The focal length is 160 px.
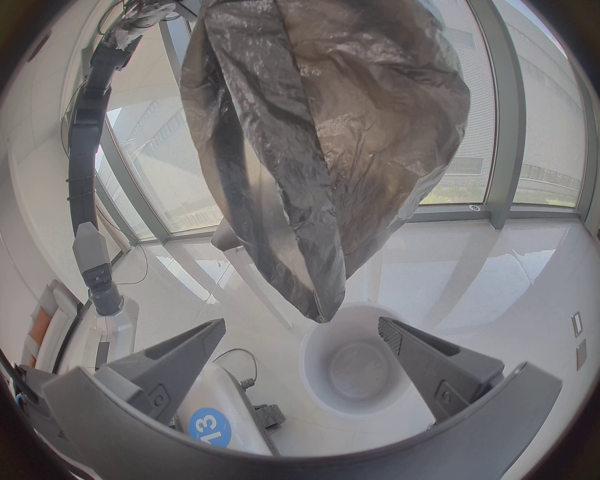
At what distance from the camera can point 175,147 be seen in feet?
2.877

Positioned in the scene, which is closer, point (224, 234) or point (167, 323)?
point (224, 234)

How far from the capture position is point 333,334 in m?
0.375

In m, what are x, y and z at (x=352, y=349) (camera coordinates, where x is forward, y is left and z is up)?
(0.429, -0.165, -0.340)

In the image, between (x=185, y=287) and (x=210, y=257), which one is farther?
(x=210, y=257)

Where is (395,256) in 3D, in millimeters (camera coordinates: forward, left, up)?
(655, -430, -71)

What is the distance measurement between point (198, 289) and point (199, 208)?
2.380ft

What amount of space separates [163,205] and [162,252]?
0.508 meters

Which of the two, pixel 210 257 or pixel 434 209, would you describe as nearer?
pixel 434 209

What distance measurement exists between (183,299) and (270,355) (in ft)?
2.221

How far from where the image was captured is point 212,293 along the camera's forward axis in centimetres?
79.5

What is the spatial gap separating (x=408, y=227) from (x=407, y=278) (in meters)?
0.330

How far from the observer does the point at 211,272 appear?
931mm

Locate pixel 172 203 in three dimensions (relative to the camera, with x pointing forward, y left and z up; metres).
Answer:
(1.247, 1.194, 0.346)

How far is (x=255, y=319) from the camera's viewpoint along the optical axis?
618 mm

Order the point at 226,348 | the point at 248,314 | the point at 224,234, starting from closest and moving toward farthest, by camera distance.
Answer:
the point at 224,234 < the point at 226,348 < the point at 248,314

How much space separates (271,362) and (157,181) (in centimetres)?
166.0

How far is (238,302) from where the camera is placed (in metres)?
0.708

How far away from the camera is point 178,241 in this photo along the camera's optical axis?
1477mm

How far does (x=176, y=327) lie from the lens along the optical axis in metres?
0.664

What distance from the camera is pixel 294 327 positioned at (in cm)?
55.4

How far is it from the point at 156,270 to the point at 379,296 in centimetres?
173.3

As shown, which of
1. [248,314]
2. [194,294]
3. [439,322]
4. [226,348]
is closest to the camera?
[439,322]
